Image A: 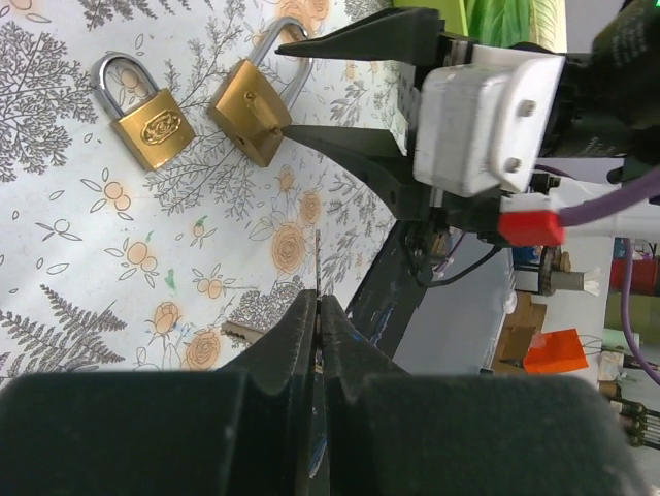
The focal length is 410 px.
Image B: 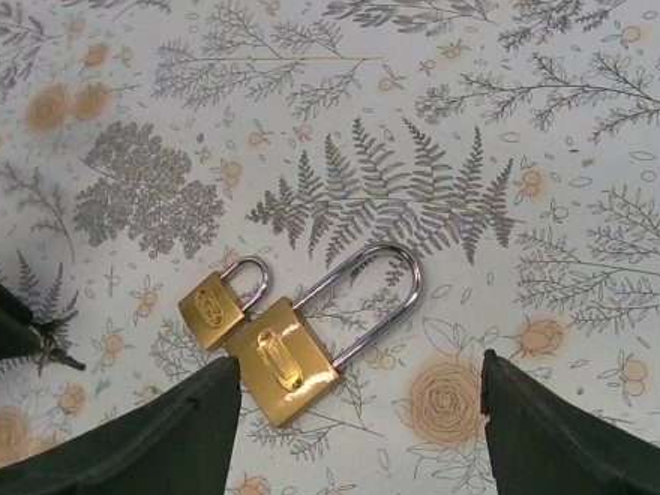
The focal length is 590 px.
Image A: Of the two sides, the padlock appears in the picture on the left.
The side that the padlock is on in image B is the left.
